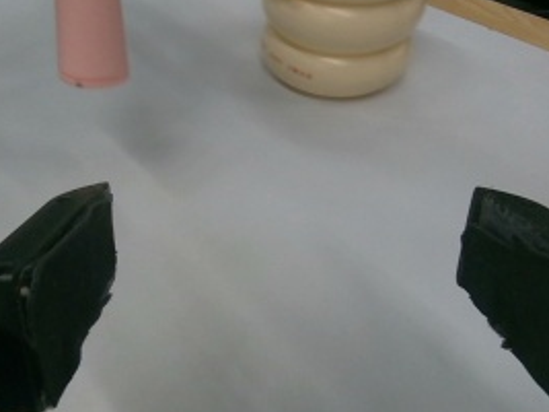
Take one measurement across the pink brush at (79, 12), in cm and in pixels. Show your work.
True size: about 2.6 cm
Opposite edges: (56, 14), (119, 10)
Apparent size = sqrt((119 - 56)^2 + (14 - 10)^2) = 63 px
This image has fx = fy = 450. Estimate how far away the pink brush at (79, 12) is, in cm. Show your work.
Depth = focal length * true size / apparent size = 450 * 2.6 / 63 = 18.6 cm
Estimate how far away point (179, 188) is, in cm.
24.6
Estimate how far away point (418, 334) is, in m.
0.19
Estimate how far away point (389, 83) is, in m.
0.29
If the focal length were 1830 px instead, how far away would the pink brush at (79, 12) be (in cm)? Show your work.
Depth = focal length * true size / apparent size = 1830 * 2.6 / 63 = 75.5 cm
